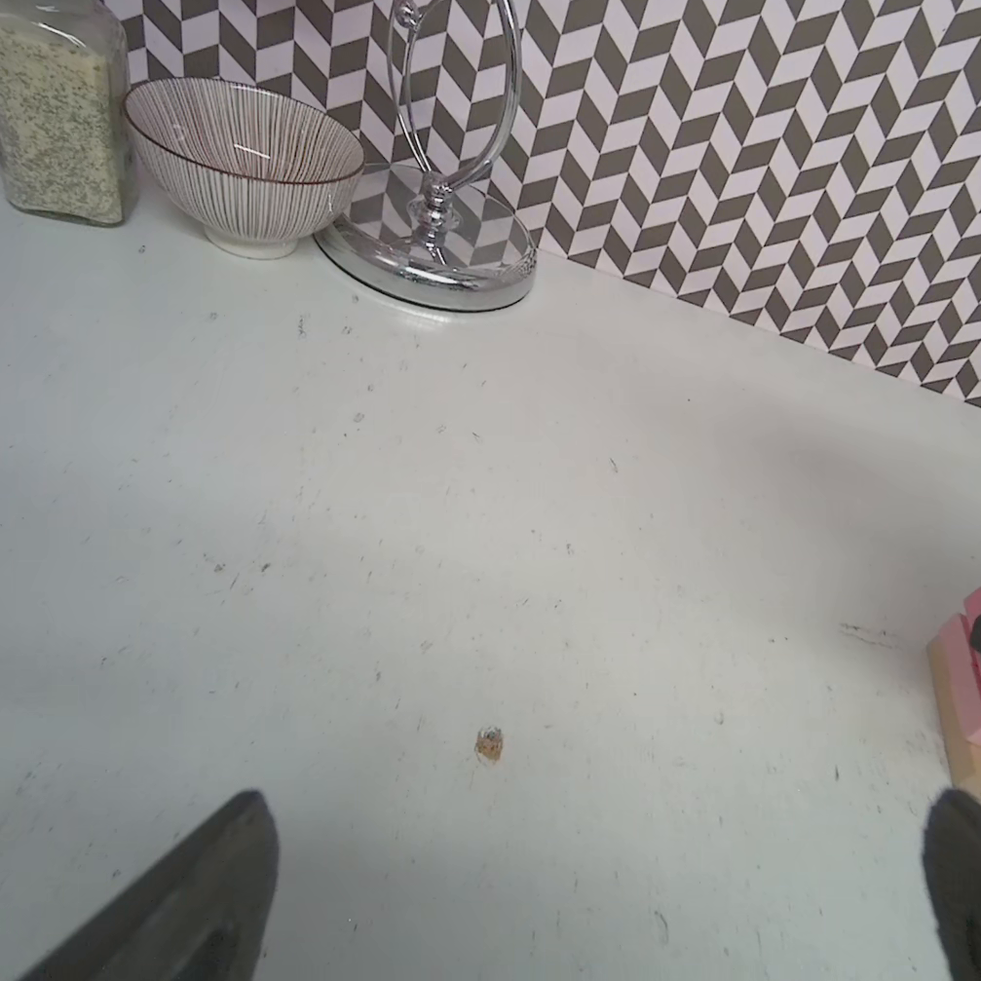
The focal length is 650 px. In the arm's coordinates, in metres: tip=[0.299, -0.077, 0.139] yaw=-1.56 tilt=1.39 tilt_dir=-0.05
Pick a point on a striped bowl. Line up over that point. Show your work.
Striped bowl: pixel (199, 122)
Going straight down, the gripper lands: below the picture
Offset right in the picture ~ -0.210 m
Offset up in the picture ~ 0.367 m
Picture right, in the arm's axes = (cos(yaw), sin(yaw)) = (cos(-1.56), sin(-1.56)) = (0.011, -1.000)
Picture up, in the arm's axes = (-sin(yaw), cos(yaw)) = (1.000, 0.011)
Move = offset right * picture right + offset up * picture up = -0.210 * (0.011, -1.000) + 0.367 * (1.000, 0.011) = (0.365, 0.214) m
New position = tip + move = (0.299, -0.077) + (0.365, 0.214) = (0.664, 0.137) m
Distance to move = sqrt(0.365**2 + 0.214**2) = 0.423 m
Lined up before the move (within 0.02 m)? 0.423 >= 0.02, so no
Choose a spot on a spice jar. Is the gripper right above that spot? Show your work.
Spice jar: pixel (50, 37)
Going straight down, the gripper lands: below the picture
Offset right in the picture ~ -0.241 m
Offset up in the picture ~ 0.294 m
Picture right, in the arm's axes = (cos(yaw), sin(yaw)) = (cos(-1.56), sin(-1.56)) = (0.011, -1.000)
Picture up, in the arm's axes = (-sin(yaw), cos(yaw)) = (1.000, 0.011)
Move = offset right * picture right + offset up * picture up = -0.241 * (0.011, -1.000) + 0.294 * (1.000, 0.011) = (0.291, 0.244) m
New position = tip + move = (0.299, -0.077) + (0.291, 0.244) = (0.590, 0.167) m
Distance to move = sqrt(0.291**2 + 0.244**2) = 0.380 m
Lined up (within 0.02 m)? 0.380 >= 0.02, so no
